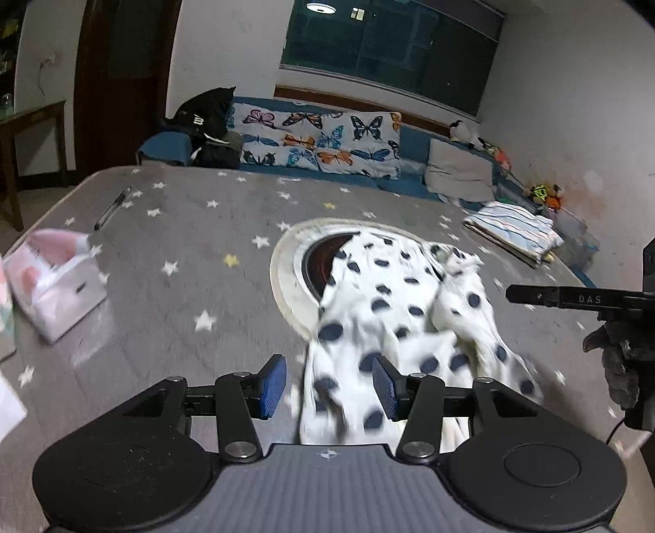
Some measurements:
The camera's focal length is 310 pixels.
Which one's further back, point column 458, row 369 or point column 302, row 153? Answer in a sentence.
Out of point column 458, row 369 and point column 302, row 153, the one further from the camera is point column 302, row 153.
Estimate how far from the lens point column 193, row 101 is. I need it in metres. Answer in a sentence.
From the lens, point column 193, row 101 is about 1.54 m away.
Find the distance between point column 550, row 101 and the camera. I need it in metres. Answer in a sentence.
The distance from the camera to point column 550, row 101 comes out to 1.65 m.
What's the z-distance of point column 321, row 78 from the camera, in metres? Answer in a sentence.
From the viewpoint of this photo, point column 321, row 78 is 2.11 m away.
Camera-wise, point column 271, row 126 or point column 120, row 232, which is closer? Answer in a sentence.
Of point column 271, row 126 and point column 120, row 232, nearest the camera position is point column 120, row 232.
